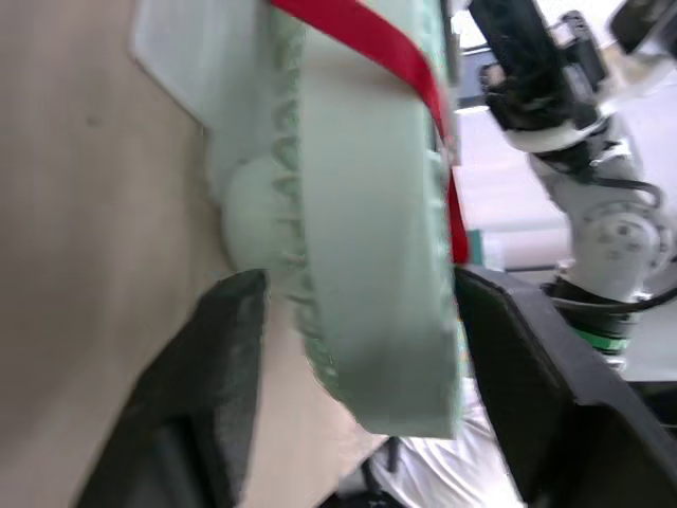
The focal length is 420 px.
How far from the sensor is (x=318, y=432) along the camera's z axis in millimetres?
205

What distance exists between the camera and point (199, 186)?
12.4 centimetres

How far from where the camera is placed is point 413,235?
74 millimetres

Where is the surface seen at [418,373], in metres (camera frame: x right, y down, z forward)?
(0.016, 0.023, 0.081)

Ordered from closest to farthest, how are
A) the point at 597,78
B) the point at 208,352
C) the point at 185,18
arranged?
the point at 208,352
the point at 185,18
the point at 597,78

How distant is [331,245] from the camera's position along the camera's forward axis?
7.7 centimetres

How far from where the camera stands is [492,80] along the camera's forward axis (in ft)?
0.78

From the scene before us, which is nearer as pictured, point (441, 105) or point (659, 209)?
point (441, 105)

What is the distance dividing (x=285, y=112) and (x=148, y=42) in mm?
55

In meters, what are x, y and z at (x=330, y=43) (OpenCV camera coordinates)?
(-0.001, -0.039, 0.077)

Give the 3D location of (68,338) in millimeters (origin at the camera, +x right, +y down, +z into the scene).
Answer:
(-51, 16, 78)

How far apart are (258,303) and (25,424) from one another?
4.6cm

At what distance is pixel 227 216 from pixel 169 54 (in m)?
0.05

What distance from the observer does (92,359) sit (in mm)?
82

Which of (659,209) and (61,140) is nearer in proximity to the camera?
(61,140)

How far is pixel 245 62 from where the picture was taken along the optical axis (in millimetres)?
157

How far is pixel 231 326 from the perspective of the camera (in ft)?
0.26

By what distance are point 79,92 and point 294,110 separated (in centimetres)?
4.7

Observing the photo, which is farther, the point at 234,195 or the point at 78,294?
the point at 234,195

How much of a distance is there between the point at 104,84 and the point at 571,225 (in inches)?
11.40

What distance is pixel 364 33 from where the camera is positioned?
74 millimetres

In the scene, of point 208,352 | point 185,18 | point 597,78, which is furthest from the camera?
point 597,78

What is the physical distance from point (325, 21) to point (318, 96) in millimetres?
13
